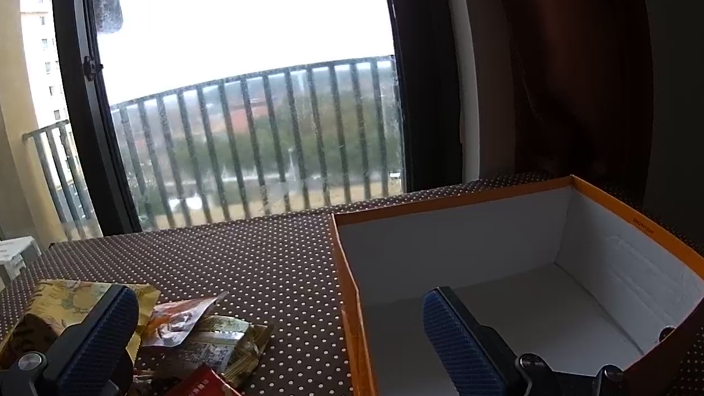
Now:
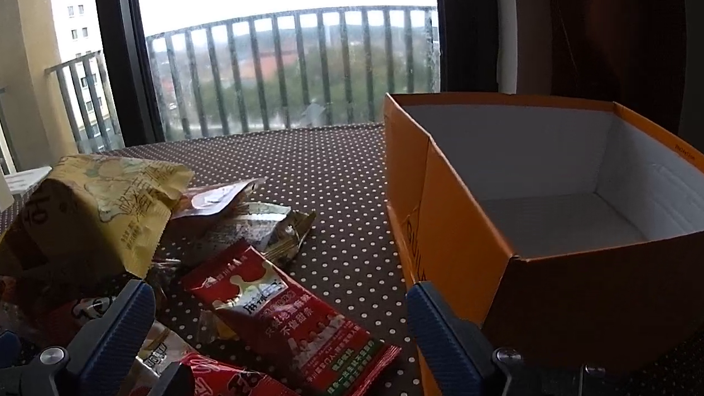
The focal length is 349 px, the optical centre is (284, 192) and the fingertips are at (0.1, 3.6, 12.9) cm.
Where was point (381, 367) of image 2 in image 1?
out of view
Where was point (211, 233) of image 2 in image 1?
[179, 351]
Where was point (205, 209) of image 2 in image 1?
[170, 339]
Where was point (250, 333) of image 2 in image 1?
out of view
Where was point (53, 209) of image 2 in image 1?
[38, 340]
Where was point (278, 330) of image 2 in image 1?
out of view
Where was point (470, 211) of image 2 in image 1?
out of view
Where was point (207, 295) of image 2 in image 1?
out of view
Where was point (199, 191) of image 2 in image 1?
[166, 310]
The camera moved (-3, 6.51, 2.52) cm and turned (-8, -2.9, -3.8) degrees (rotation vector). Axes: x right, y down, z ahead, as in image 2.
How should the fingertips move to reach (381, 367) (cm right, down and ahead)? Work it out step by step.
In image 1: out of view, so can't triangulate
Depth by eye ≈ 17.3 cm
Right of the camera ≈ 5.5 cm
Down from the camera ≈ 9.8 cm
From the fingertips = (right, down, depth) − fingertips = (5.5, 9.8, 17.3) − (0.1, 3.6, 12.9) = (5.4, 6.2, 4.4) cm
Is that point where the fingertips would close? no
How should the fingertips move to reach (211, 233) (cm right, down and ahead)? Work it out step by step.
In image 1: (179, 351)
Lens distortion: too large to triangulate
Depth by eye ≈ 29.1 cm
Right of the camera = (x − centre x) × depth / focal length = (211 − 284) × 29.1 / 349 = -6.1 cm
Down from the camera = (y − centre y) × depth / focal length = (233 − 192) × 29.1 / 349 = 3.4 cm
From the fingertips = (right, down, depth) − fingertips = (-6.1, 3.4, 29.1) − (0.1, 3.6, 12.9) = (-6.2, -0.2, 16.2) cm
Is that point where the fingertips would close? no
